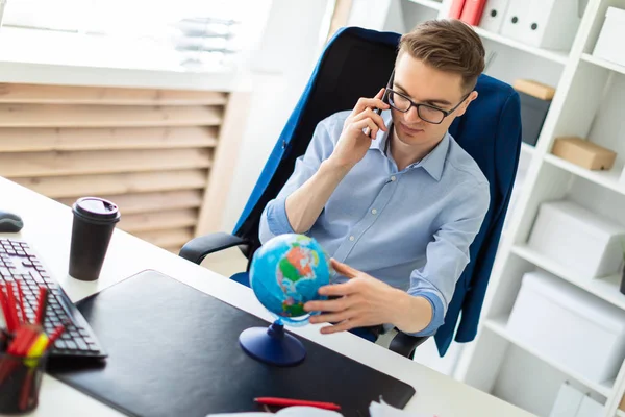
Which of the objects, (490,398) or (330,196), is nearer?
(490,398)

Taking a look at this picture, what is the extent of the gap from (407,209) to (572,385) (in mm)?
1552

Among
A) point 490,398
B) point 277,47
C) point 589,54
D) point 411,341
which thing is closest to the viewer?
point 490,398

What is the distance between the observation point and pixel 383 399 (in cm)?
137

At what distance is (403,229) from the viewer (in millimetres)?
1908

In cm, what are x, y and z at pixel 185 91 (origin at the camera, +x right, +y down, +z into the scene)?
(-46, -43, 302)

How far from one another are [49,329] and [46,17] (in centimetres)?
173

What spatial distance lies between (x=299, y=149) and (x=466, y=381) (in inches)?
58.6

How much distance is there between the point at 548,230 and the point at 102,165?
1584 millimetres

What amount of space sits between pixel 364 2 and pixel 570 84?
1002 millimetres

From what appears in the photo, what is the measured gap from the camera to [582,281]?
2.79 m

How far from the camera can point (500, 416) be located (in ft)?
4.70

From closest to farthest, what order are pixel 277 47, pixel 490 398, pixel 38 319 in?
pixel 38 319
pixel 490 398
pixel 277 47

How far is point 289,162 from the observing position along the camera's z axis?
6.91 ft

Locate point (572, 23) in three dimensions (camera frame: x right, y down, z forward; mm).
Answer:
(918, -653, 2920)

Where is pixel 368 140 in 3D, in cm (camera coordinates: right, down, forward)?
(12, -15, 183)

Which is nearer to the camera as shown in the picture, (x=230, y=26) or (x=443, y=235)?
(x=443, y=235)

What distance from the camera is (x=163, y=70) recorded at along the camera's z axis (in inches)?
113

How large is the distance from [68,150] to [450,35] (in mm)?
1538

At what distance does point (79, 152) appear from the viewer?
2.84 m

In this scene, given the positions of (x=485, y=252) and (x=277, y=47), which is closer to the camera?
(x=485, y=252)

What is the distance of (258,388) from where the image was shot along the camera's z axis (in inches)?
50.7

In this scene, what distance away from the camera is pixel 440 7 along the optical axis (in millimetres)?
3100
